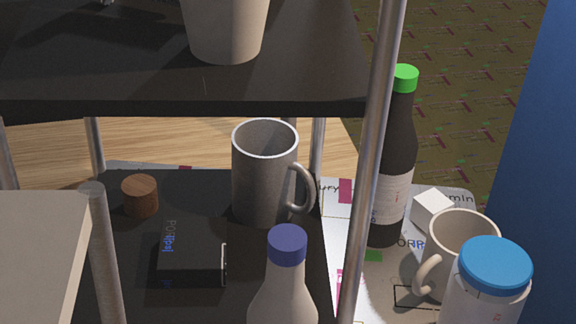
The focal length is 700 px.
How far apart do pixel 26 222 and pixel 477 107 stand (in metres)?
2.545

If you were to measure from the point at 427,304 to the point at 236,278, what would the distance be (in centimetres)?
21.5

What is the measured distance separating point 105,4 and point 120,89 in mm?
132

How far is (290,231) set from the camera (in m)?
0.531

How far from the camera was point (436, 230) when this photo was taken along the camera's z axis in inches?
31.39

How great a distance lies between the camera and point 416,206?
0.863 m

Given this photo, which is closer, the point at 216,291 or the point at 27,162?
the point at 216,291

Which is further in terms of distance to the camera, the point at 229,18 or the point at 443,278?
the point at 443,278

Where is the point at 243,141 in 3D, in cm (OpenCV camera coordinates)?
(-5.3, -2.4, 83.4)

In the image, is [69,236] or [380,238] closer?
[69,236]

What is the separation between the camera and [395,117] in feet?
2.421

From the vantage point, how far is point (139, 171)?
0.910m

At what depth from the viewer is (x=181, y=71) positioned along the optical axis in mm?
534

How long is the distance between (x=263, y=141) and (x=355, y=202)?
0.973 ft

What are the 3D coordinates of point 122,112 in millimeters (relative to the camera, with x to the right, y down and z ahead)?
(-120, -36, 508)

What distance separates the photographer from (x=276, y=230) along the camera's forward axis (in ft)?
1.740

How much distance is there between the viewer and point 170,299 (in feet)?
2.453
